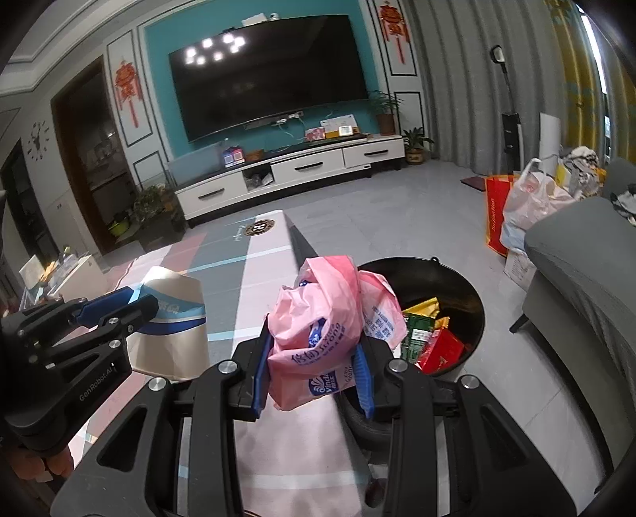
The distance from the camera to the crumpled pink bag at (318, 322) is 9 centimeters.
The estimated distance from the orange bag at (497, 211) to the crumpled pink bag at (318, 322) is 111 centimeters.
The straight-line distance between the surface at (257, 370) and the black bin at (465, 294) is 33 centimeters.
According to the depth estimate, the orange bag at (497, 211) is 84 centimeters from the camera.
